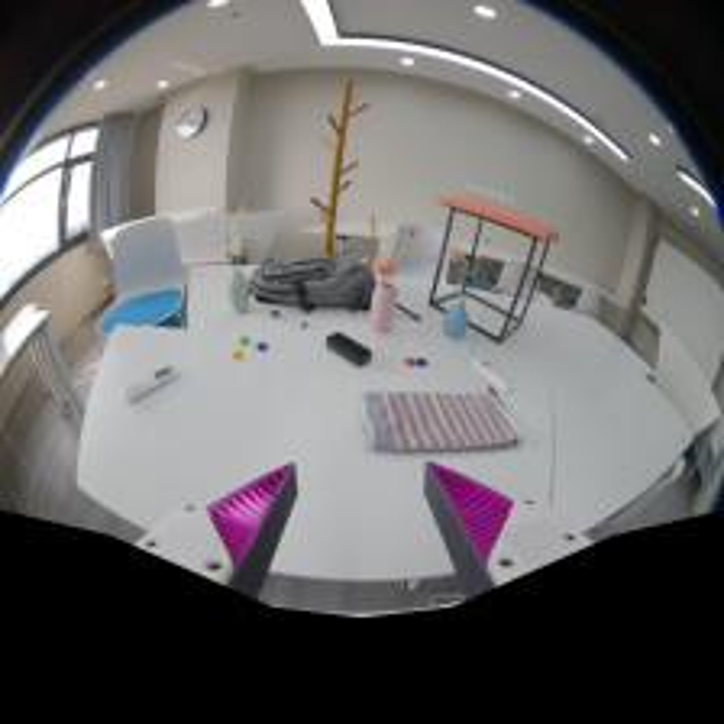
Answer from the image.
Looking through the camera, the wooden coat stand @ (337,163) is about 116.7 cm away.
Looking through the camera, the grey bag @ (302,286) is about 92.6 cm away.
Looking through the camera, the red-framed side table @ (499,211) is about 73.5 cm away.
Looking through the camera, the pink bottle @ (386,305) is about 84.6 cm away.
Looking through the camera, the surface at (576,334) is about 121.6 cm away.
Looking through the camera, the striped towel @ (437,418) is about 59.9 cm away.
